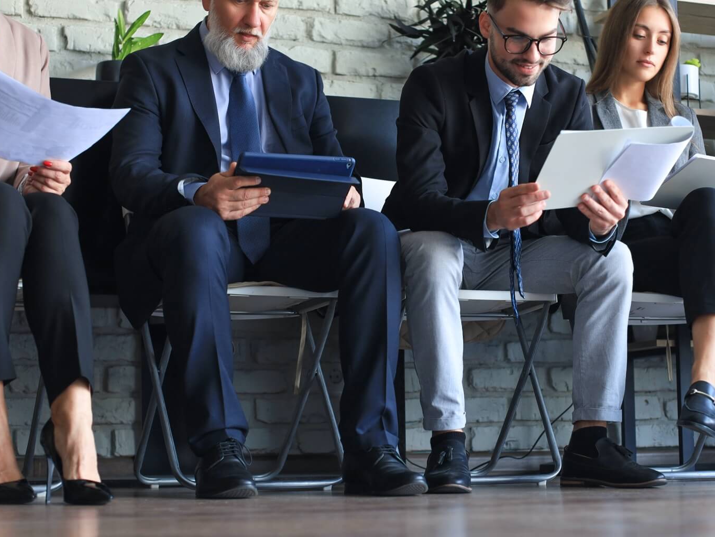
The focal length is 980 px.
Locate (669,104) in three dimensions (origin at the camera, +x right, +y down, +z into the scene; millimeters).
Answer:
(847, -445, 2632)

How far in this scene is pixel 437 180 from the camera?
215 cm

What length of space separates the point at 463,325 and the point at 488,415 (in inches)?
23.5

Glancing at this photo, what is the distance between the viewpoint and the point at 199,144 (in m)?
2.22

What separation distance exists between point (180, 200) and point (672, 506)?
3.79ft

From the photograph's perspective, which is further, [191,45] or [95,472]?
[191,45]

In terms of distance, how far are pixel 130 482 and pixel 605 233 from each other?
1.44 metres

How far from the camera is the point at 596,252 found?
207cm

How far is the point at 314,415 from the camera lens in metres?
2.98

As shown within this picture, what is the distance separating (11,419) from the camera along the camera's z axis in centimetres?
278

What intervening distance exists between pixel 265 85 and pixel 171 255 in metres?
0.64

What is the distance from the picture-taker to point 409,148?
2.17m

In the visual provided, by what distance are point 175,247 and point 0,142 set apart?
1.14 ft

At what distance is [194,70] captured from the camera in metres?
2.25

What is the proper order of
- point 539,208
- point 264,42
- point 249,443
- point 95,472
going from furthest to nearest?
point 249,443
point 264,42
point 539,208
point 95,472

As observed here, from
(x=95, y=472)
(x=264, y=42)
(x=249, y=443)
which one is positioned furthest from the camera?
(x=249, y=443)

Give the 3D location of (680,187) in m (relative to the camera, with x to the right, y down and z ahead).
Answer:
(0.74, -0.19, 2.21)

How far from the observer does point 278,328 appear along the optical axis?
9.83ft

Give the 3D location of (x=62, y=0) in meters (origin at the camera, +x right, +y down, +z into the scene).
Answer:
(-0.87, -0.79, 2.95)

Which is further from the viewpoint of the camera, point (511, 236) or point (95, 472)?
point (511, 236)

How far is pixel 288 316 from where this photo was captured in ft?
8.19

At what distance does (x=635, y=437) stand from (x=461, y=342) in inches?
54.3
